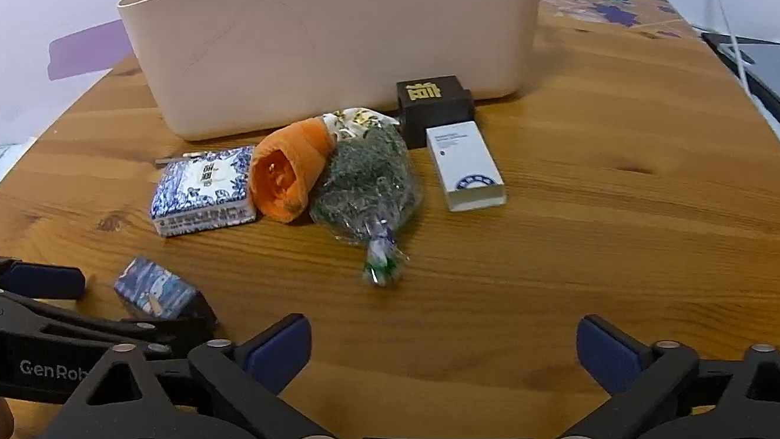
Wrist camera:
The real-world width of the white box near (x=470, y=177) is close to 0.031 metres.
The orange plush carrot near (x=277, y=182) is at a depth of 0.229 metres.
